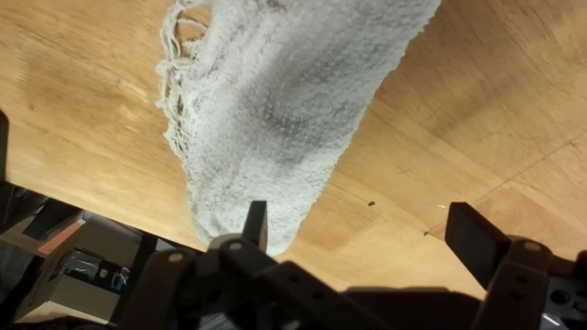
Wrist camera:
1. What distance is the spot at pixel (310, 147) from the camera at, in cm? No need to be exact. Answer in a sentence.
The spot at pixel (310, 147) appears at a camera distance of 17 centimeters.
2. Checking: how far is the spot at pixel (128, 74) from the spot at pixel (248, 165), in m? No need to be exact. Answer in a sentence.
The distance separating the spot at pixel (128, 74) and the spot at pixel (248, 165) is roughly 0.09 meters.
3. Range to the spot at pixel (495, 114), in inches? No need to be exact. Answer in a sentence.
The spot at pixel (495, 114) appears at a camera distance of 8 inches.
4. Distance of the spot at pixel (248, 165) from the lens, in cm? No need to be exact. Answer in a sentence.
From the viewpoint of this photo, the spot at pixel (248, 165) is 19 centimeters away.
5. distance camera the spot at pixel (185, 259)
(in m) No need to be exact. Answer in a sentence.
Measured from the camera, the spot at pixel (185, 259) is 0.11 meters away.
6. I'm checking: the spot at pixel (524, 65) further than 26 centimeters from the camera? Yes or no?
no
